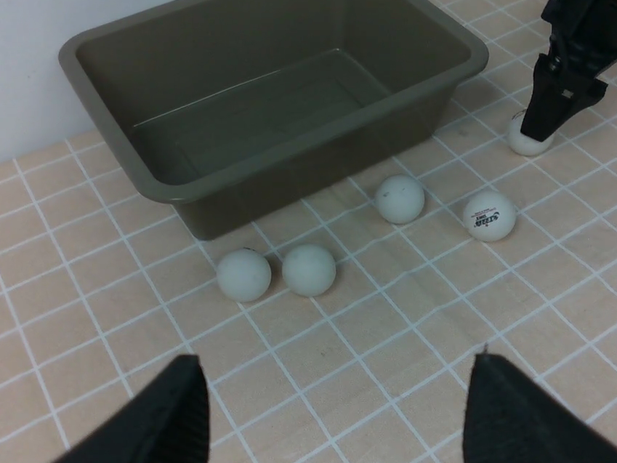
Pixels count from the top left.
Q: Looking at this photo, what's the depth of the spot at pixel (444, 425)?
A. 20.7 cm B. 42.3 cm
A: B.
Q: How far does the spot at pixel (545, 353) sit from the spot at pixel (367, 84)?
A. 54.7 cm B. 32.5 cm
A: B.
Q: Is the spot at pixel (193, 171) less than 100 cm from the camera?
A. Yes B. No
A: A.
